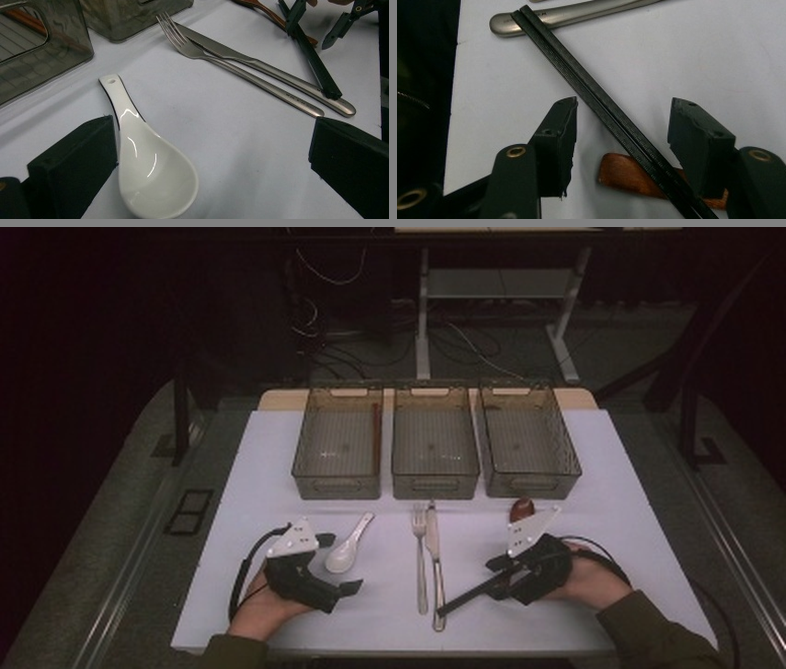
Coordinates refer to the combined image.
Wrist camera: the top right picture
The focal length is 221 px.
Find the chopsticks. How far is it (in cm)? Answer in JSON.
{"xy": [590, 90], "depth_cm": 11.7}
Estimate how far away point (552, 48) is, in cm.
12.8
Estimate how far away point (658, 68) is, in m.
0.13
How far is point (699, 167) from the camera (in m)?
0.07
